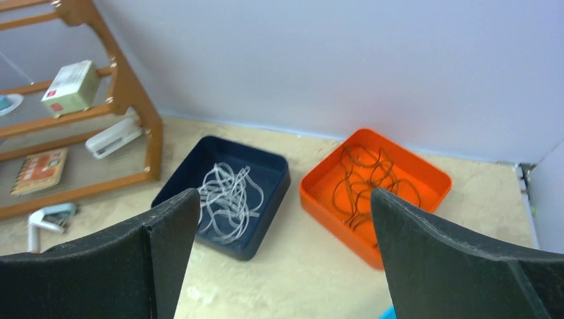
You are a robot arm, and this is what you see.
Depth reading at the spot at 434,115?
0.497 m

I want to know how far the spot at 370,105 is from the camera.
0.517 m

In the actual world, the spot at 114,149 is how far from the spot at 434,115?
0.629 m

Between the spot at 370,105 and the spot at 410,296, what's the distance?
0.453 m

